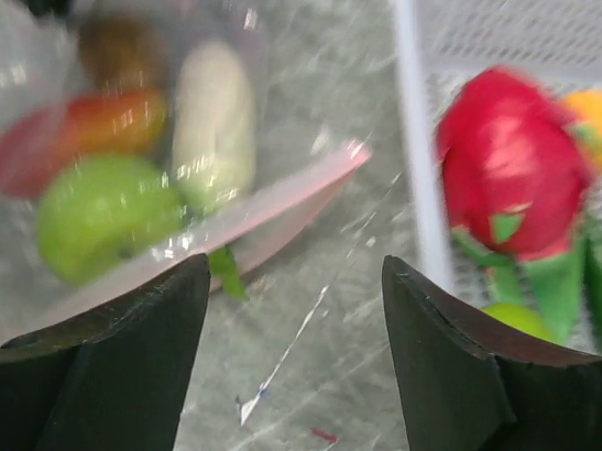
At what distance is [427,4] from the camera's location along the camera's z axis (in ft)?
1.002

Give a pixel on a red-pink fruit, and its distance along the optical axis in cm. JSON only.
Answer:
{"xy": [510, 161], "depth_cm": 23.8}

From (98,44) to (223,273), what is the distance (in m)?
0.184

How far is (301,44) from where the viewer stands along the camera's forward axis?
0.358 meters

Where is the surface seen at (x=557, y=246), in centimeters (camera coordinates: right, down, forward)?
(15.5, 1.3, 25.8)

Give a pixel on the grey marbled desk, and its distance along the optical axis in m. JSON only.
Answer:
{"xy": [334, 337], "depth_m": 0.289}

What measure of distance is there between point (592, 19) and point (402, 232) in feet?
0.743

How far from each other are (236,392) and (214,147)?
0.501 ft

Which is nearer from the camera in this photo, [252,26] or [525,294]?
[525,294]

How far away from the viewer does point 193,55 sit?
0.335m

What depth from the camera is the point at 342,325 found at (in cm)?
29.2

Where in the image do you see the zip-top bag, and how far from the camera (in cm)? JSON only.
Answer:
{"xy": [115, 172], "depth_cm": 24.2}

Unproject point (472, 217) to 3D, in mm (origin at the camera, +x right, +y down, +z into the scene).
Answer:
(103, -5, 257)

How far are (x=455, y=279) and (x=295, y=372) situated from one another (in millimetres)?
129

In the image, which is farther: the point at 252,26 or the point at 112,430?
the point at 252,26

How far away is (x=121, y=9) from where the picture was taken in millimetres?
348

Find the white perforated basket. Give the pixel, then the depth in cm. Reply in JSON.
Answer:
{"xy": [521, 18], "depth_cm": 32.3}

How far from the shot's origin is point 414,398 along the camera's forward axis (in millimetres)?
107

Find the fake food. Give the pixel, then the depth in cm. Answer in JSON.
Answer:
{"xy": [104, 211], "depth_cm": 22.8}

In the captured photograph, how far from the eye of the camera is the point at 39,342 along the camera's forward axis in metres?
0.076

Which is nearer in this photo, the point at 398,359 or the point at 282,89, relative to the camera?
the point at 398,359

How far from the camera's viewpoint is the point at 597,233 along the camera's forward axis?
0.989ft
